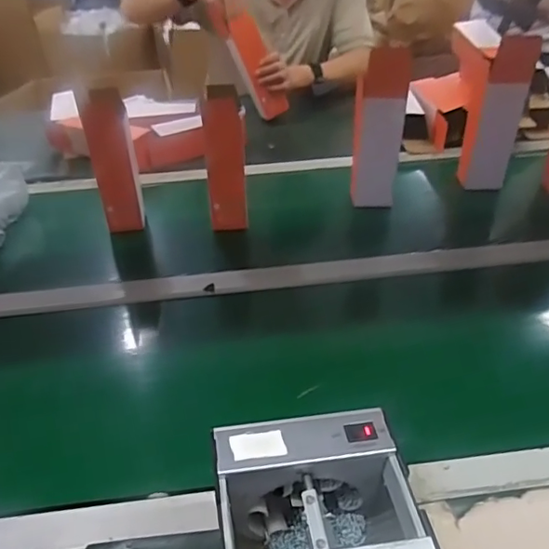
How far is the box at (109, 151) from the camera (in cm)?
81.5
